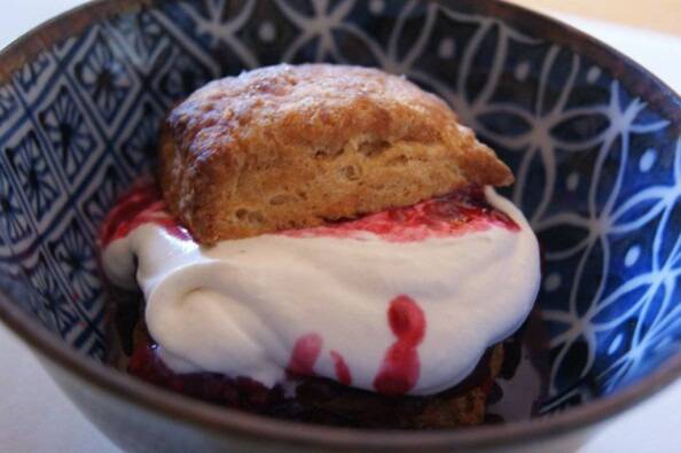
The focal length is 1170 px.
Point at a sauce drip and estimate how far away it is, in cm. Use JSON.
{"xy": [402, 349], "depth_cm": 20.9}
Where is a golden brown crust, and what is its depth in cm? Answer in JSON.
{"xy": [311, 150], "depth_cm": 22.5}
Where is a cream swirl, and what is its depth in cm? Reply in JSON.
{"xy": [333, 302], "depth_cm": 21.0}
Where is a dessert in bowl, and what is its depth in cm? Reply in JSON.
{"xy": [322, 240], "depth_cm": 22.0}
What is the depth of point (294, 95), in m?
0.233
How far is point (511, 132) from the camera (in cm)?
28.0
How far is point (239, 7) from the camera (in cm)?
27.8
